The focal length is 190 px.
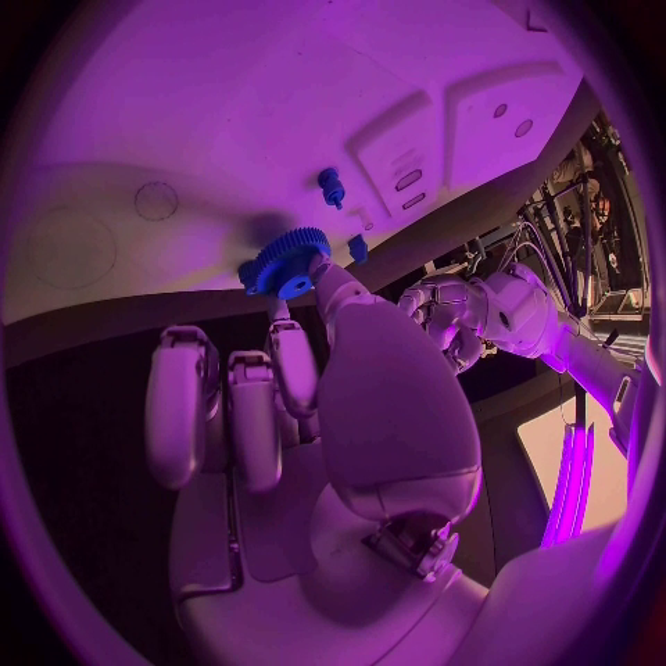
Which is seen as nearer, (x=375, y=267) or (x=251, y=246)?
(x=251, y=246)

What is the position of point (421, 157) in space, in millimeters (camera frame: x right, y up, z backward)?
(64, 98, -98)

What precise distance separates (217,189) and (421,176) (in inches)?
5.69

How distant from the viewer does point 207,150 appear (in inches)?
2.19

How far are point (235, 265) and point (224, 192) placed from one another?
0.076 m

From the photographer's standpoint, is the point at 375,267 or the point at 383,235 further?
the point at 375,267

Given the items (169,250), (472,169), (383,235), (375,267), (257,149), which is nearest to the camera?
(257,149)

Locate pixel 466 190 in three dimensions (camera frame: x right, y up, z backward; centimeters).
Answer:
(16.2, 13.4, -15.8)

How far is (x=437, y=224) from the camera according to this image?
0.250 meters

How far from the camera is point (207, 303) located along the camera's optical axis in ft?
0.636

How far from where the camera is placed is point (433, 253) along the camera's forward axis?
43.8 centimetres

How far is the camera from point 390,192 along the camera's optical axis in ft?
0.422

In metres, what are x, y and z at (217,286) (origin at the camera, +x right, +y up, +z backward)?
(-0.112, 0.038, -0.165)

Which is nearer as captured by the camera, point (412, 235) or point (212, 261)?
point (212, 261)

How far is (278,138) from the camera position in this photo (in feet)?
0.223

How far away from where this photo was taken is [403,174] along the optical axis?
111 millimetres

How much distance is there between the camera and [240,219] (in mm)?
106

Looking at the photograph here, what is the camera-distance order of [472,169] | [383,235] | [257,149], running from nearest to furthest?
[257,149]
[472,169]
[383,235]

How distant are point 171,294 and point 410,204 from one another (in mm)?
239

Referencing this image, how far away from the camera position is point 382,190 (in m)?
0.124

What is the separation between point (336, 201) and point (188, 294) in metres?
0.158

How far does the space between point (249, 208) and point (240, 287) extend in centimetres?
10.5

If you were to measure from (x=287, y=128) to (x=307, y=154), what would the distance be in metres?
0.020
